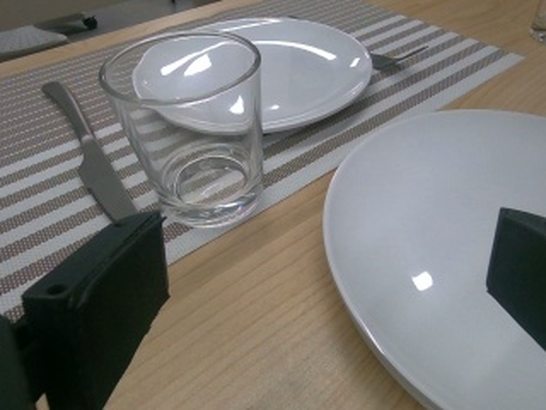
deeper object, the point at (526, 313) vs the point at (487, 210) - the point at (487, 210)
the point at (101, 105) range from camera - 32 cm
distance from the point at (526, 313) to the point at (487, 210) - 14 cm
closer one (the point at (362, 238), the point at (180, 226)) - the point at (362, 238)
